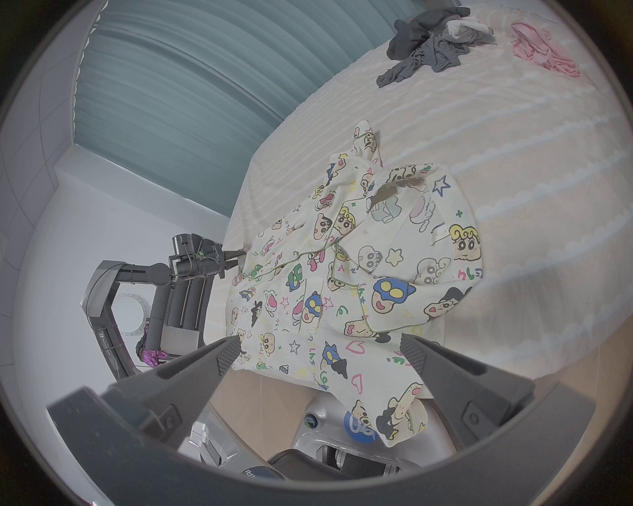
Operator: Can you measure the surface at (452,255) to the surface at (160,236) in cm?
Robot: 253.5
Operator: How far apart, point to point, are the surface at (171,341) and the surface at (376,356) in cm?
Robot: 244.6
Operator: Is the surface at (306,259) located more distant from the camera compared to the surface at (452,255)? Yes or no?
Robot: yes
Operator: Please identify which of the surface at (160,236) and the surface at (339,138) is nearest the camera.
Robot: surface at (339,138)
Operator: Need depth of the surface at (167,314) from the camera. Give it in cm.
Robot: 147.5
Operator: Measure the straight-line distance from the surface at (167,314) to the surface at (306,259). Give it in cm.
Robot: 214.5
